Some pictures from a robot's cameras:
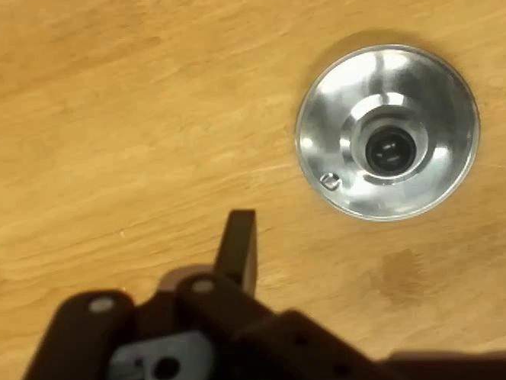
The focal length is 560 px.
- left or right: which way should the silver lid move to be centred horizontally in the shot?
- left
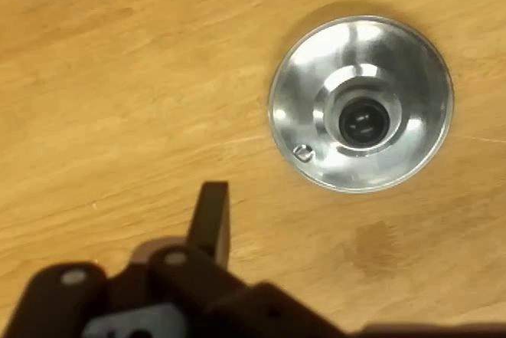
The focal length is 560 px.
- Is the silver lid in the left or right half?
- right
